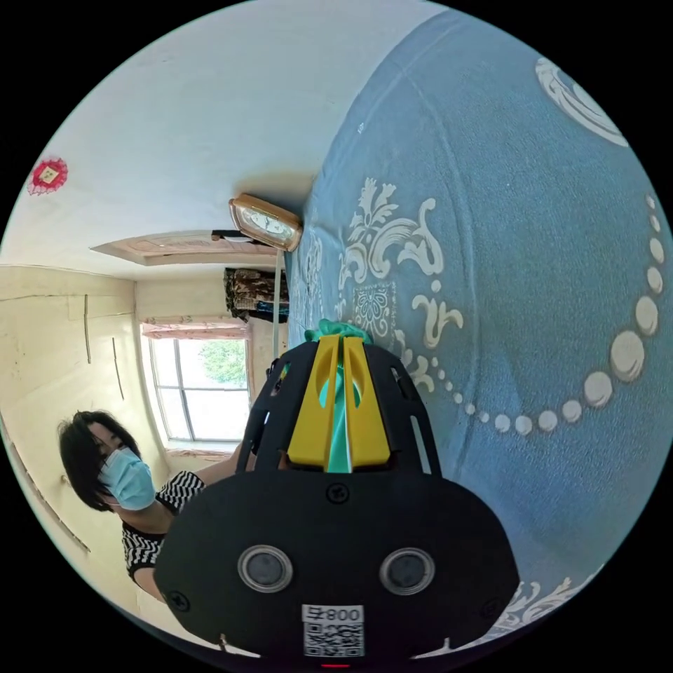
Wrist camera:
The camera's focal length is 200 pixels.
What's the camera's distance to the spot at (177, 329)?

Approx. 2.95 meters

What's the distance from my viewpoint to the spot at (228, 294)?

Approx. 2.46 meters

Which is at less depth: the spot at (190, 256) or the spot at (177, 439)?

The spot at (190, 256)

Of the spot at (221, 282) and the spot at (257, 355), is the latter farther from the camera? (yes/no)

Yes

Compute the norm of the vector from the spot at (257, 355) to the spot at (177, 439).

Approx. 3.19 meters

